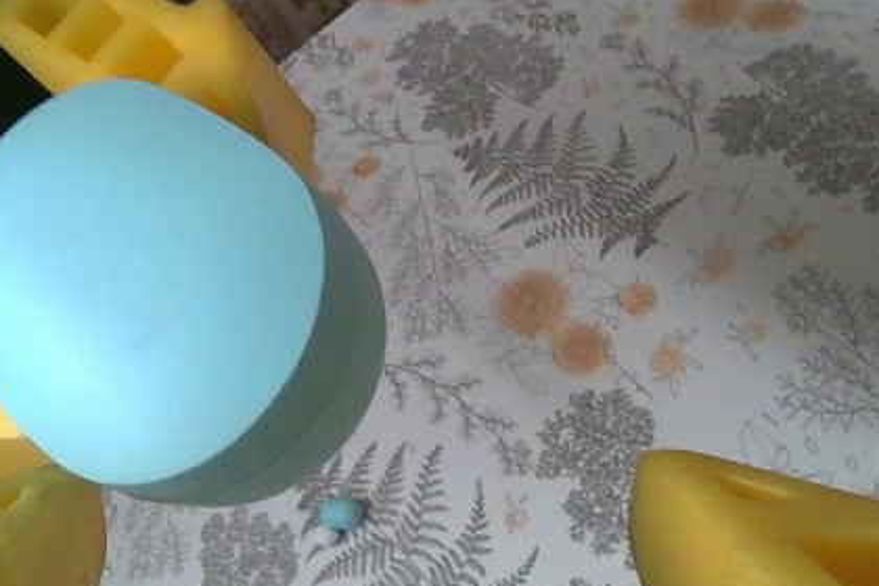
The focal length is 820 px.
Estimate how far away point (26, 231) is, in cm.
9.3
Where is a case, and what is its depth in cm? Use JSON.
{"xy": [143, 287], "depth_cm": 8.6}
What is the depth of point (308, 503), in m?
0.433
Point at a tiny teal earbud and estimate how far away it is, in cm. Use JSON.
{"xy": [337, 517], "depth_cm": 40.8}
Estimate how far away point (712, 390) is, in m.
0.376
